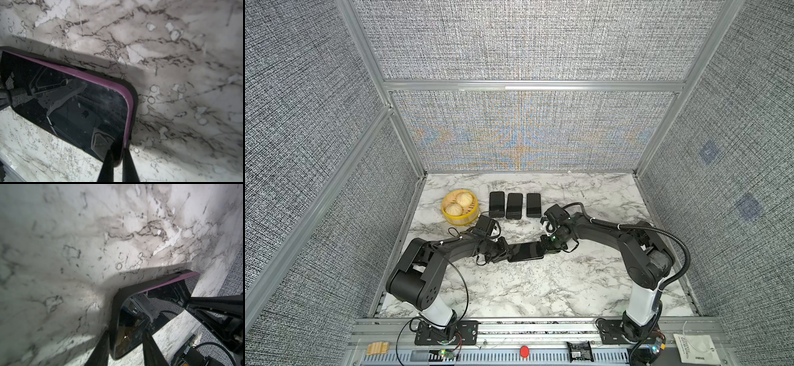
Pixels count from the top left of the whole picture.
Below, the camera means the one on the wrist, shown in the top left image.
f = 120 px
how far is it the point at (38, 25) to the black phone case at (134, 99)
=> ~0.102 metres.
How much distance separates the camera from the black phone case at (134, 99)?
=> ~0.084 metres.
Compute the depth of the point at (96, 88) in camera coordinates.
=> ~0.088 metres.
